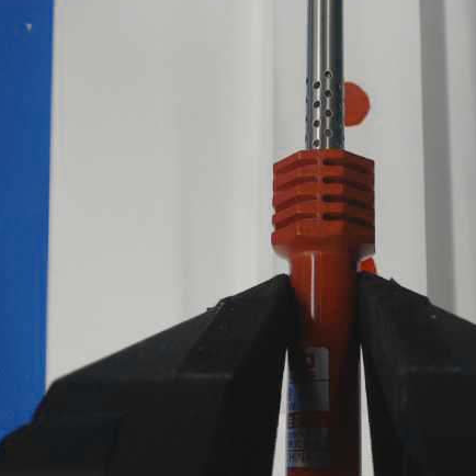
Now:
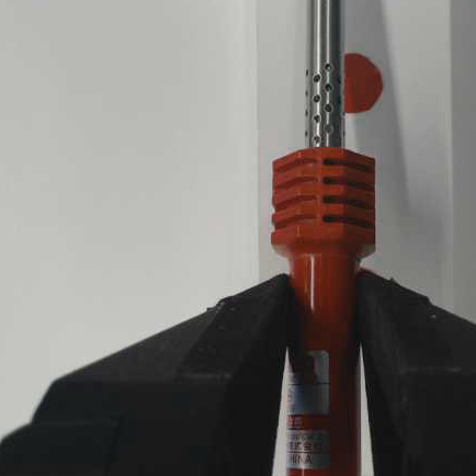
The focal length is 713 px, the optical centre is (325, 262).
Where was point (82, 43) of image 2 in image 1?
[131, 74]
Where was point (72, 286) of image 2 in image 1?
[117, 264]
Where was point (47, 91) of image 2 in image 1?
[102, 110]
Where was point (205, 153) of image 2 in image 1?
[227, 160]
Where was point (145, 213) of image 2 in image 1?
[178, 206]
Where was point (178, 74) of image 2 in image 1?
[207, 98]
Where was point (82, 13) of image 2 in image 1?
[132, 51]
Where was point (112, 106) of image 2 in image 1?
[154, 123]
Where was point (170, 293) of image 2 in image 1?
[196, 270]
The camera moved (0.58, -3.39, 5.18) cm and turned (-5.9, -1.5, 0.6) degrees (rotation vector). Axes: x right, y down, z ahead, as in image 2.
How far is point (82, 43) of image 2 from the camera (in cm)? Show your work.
Same point in image 1: (131, 74)
Lens distortion: small
Corrected for the turn = (131, 74) rotated by (5.9, 1.5, -0.6) degrees = (142, -3)
Parallax in x = 142 - 82 = 60 px
Pixels from centre = 142 - 325 = -183 px
Depth = (focal length * move right - pixels from centre * move ahead) / parallax = (713 * 0.58 - (-183) * 5.18) / 60 = (413.54 - (-947.94)) / 60 = 1361.48 / 60 = 22.7 cm
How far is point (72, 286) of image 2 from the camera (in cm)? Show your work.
Same point in image 1: (117, 264)
Lens distortion: small
Corrected for the turn = (117, 264) rotated by (5.9, 1.5, -0.6) degrees = (136, 193)
Parallax in y = 193 - 286 = -93 px
Pixels from centre = 193 - 262 = -69 px
Depth = (focal length * move down - pixels from centre * move ahead) / parallax = (713 * (-3.39) - (-69) * 5.18) / (-93) = (-2417.07 - (-357.42)) / (-93) = -2059.65 / (-93) = 22.1 cm
